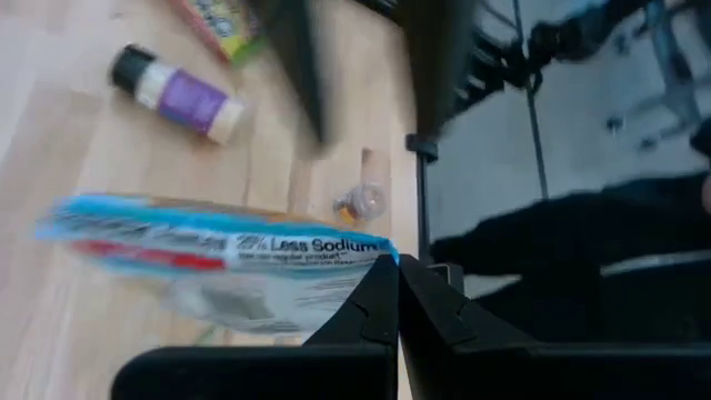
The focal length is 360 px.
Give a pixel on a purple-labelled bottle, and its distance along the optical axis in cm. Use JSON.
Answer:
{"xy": [179, 93], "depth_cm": 32.5}

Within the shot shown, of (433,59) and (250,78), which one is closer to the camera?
(433,59)

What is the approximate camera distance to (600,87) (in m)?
3.24

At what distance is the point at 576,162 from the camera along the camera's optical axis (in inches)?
102.44

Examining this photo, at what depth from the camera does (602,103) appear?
3.17 m

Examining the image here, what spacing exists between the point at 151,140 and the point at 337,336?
351 mm

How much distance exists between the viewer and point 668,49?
10.145 feet

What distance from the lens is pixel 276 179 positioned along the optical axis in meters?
0.40

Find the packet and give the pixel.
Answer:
(217, 265)

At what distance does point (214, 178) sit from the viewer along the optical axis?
1.190 feet

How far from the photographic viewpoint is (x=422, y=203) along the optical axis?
1.649ft

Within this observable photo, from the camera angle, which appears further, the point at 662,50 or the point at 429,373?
the point at 662,50

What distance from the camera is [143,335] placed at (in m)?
0.30

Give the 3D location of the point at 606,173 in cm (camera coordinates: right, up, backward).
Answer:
(194.9, 23.6, -280.7)

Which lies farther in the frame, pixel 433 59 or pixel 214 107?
pixel 214 107

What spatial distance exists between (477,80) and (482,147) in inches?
57.34

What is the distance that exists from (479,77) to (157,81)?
573mm

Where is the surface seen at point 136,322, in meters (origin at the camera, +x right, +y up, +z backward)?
(-0.185, -0.099, -0.296)

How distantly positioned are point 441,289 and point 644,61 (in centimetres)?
425.2
